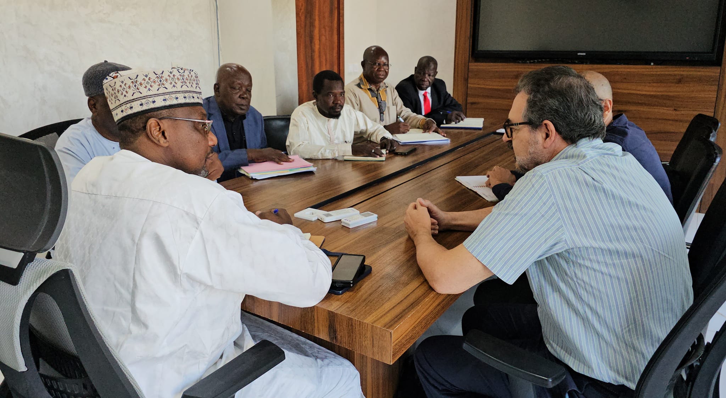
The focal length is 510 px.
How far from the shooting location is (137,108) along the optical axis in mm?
1176

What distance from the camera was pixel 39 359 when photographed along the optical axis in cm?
93

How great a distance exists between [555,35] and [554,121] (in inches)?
155

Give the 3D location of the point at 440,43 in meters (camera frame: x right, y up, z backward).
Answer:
(0.83, 1.67, -5.54)

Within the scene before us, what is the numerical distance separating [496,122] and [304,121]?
1844mm

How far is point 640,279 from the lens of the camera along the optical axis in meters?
1.15

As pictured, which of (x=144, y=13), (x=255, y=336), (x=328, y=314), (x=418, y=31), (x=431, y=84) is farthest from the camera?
(x=418, y=31)

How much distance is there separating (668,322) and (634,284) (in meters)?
0.13

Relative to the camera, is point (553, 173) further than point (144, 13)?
No

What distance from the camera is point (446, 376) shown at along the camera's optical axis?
4.49ft

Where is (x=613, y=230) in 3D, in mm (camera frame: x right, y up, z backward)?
(563, -71, -1154)

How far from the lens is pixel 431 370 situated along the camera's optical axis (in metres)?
1.40

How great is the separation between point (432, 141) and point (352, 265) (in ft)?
7.01

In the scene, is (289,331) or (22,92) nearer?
(289,331)

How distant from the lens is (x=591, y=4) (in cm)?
461

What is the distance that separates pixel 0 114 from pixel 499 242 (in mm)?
2815

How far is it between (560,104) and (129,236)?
106 cm

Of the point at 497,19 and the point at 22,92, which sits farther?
the point at 497,19

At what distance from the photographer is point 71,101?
3105mm

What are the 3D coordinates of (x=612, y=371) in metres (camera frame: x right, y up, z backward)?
(0.56, -0.39, -1.16)

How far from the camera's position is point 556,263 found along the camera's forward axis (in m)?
1.21

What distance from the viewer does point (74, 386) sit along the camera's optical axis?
90cm

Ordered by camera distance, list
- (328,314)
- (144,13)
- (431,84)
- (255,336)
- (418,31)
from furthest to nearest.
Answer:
(418,31)
(431,84)
(144,13)
(255,336)
(328,314)
